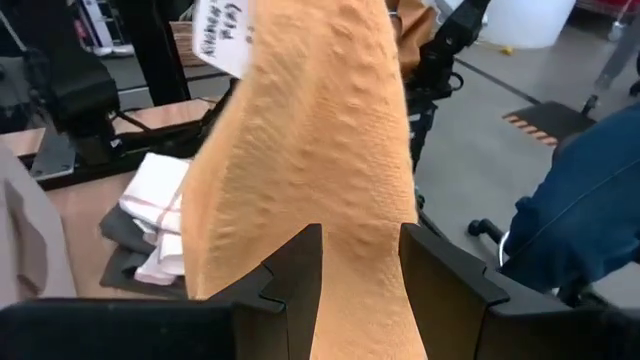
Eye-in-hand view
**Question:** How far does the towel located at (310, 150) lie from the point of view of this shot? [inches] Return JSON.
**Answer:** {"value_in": 4.2}

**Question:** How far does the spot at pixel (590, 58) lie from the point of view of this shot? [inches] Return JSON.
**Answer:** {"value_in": 101.5}

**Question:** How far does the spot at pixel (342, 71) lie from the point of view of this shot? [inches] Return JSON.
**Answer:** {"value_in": 3.9}

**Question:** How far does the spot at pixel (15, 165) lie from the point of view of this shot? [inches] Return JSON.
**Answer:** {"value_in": 12.9}

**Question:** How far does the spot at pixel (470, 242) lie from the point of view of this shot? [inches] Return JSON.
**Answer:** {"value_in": 50.1}

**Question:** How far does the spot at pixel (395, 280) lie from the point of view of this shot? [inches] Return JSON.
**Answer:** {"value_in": 4.7}

